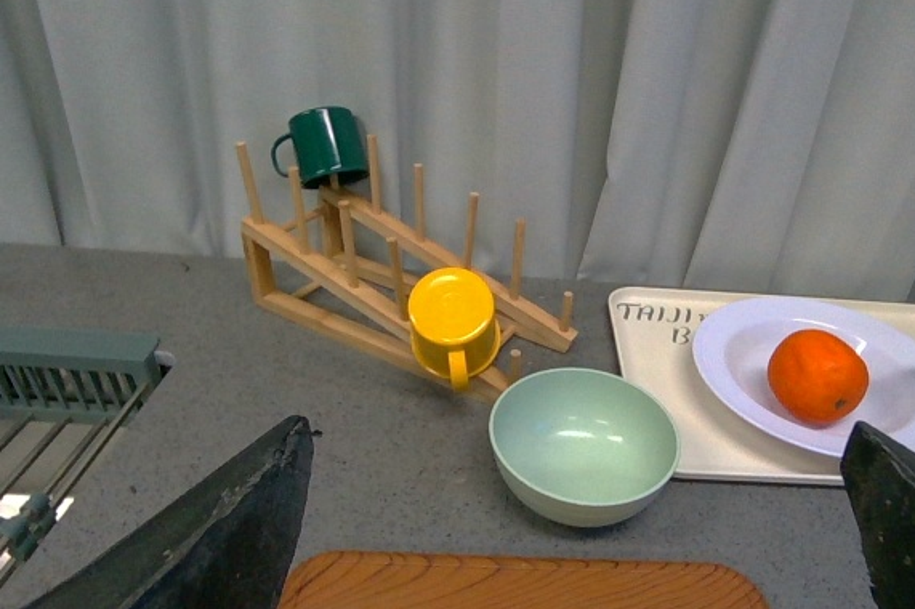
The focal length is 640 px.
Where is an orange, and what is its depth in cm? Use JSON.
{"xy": [818, 377], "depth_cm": 51.9}
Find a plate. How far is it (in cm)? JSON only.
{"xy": [914, 398], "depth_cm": 57.3}
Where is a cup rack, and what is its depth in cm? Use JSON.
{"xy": [318, 265], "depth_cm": 59.1}
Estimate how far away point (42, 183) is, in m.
0.713
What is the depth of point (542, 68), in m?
0.613
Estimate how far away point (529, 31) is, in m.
0.595
